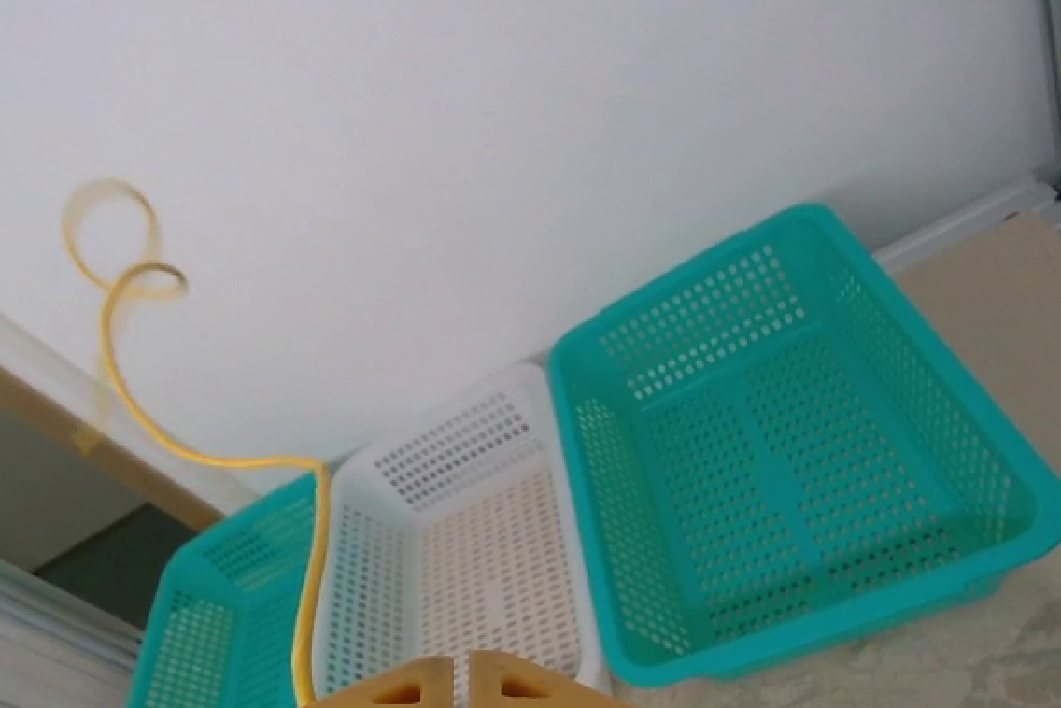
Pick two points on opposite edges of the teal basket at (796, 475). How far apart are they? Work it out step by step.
Physical size: about 26.0 cm
Edges: (578, 507), (969, 374)
Size in pixels = sqrt((969 - 578)^2 + (507 - 374)^2) = 413 px
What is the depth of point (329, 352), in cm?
79.1
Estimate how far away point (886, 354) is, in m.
0.530
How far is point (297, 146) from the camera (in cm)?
62.7
